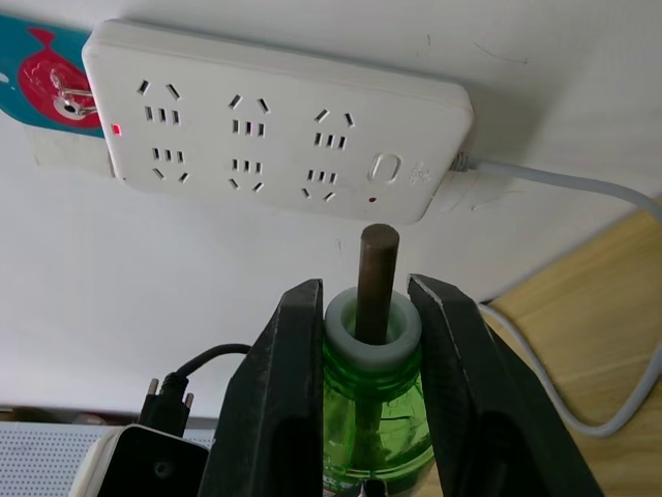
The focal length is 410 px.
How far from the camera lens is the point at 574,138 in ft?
0.792

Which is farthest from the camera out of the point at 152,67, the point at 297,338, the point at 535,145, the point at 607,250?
the point at 607,250

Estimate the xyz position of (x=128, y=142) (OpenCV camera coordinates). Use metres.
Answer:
(-0.102, -0.055, 0.201)

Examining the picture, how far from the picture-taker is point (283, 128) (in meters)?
0.193

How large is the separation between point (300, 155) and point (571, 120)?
15.9 cm

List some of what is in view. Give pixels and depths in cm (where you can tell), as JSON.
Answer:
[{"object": "white cable", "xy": [580, 185]}, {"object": "dark wick rod", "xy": [379, 274], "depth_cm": 7.9}]

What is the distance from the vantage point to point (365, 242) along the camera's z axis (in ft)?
0.258

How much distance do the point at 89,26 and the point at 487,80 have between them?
0.197 meters

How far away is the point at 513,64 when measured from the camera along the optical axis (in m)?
0.200

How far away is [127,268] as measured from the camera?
1.215 ft

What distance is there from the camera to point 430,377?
0.267 feet

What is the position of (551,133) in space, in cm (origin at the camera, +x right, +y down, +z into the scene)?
(13.2, -7.1, 23.7)

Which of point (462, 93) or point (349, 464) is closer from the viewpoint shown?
point (349, 464)

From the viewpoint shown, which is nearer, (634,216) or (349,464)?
(349,464)

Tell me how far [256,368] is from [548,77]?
21.8 cm

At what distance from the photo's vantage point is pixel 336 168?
21.4 centimetres

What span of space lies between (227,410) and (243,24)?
0.186m

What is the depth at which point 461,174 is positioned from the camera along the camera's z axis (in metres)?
0.259
